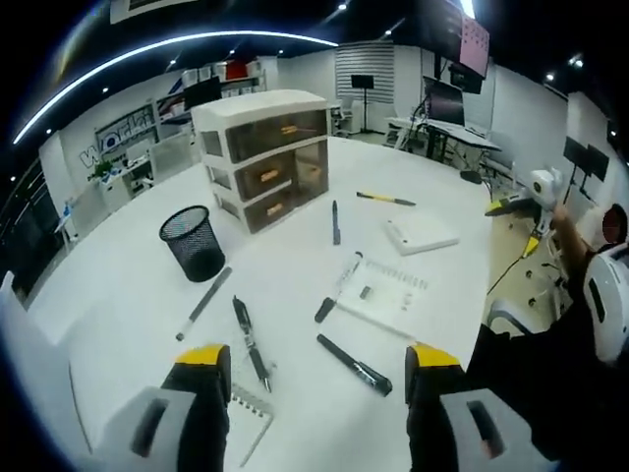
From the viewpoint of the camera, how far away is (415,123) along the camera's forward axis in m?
1.750

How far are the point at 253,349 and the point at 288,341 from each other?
0.044m

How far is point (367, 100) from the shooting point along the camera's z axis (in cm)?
394.1

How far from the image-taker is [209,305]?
0.873 ft

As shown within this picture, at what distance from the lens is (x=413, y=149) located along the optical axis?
7.497 ft

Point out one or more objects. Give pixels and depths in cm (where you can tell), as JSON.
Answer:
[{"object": "tabletop", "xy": [119, 265]}, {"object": "black pen", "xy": [354, 364], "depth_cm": 19.7}]

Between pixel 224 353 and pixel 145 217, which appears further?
pixel 145 217

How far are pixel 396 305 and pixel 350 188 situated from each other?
34.6 centimetres

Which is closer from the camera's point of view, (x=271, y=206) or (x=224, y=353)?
(x=224, y=353)

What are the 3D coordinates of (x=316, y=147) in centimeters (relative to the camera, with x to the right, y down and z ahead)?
(-0.3, -20.8, 38.5)

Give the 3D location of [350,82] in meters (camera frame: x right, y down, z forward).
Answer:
(0.771, -4.097, 3.771)

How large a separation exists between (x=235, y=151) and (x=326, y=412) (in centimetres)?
35.1

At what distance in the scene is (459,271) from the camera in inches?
11.44

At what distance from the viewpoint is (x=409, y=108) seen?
354.7 centimetres

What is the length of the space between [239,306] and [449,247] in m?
0.369

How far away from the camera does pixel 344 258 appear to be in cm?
32.6

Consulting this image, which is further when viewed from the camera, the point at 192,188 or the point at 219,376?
the point at 192,188

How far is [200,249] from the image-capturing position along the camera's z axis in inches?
10.61
